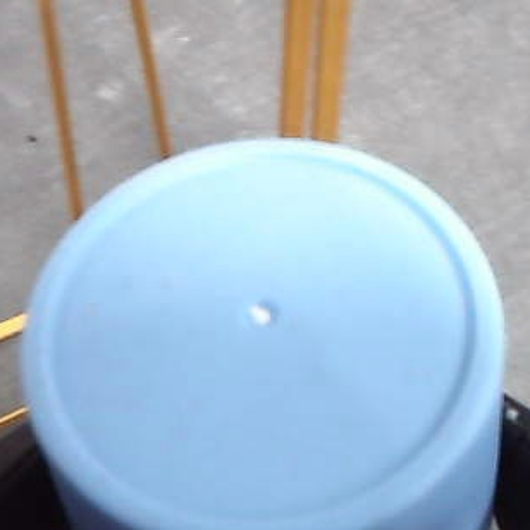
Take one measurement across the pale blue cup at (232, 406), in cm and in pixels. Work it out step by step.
Physical span ≈ 5.2 cm
Endpoints: (30, 406), (499, 406)
Apparent span = 499 - 30 = 469 px
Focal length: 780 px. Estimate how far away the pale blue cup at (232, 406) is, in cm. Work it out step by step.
Distance = focal length · physical span / apparent span = 780 · 5.2 / 469 = 8.6 cm
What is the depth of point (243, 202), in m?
0.10
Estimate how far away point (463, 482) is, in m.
0.09
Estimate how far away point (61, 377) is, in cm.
8.7
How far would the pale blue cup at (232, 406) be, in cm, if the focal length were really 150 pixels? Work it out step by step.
Distance = focal length · physical span / apparent span = 150 · 5.2 / 469 = 1.7 cm
